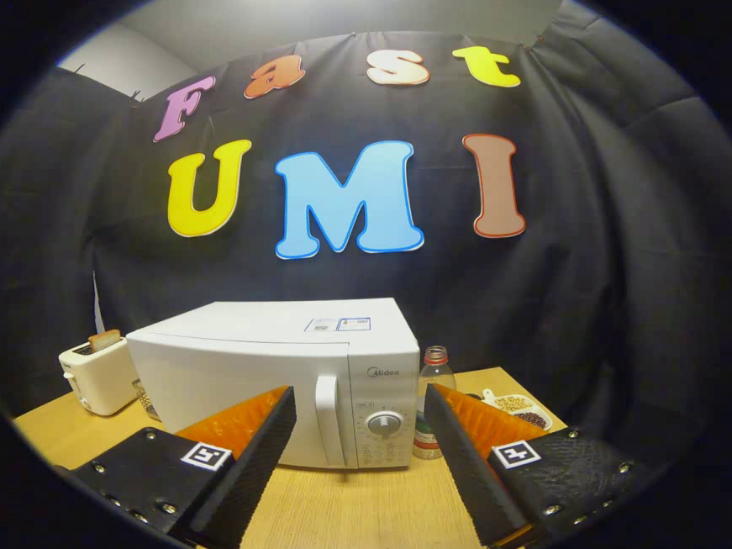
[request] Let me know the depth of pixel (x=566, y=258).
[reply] 55.1 centimetres
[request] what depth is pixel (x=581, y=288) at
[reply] 53.5 centimetres
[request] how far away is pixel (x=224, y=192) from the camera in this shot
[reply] 66.1 centimetres
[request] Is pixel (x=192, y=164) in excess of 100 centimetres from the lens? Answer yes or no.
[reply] no
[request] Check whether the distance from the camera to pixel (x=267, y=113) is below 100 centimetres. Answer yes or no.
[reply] yes
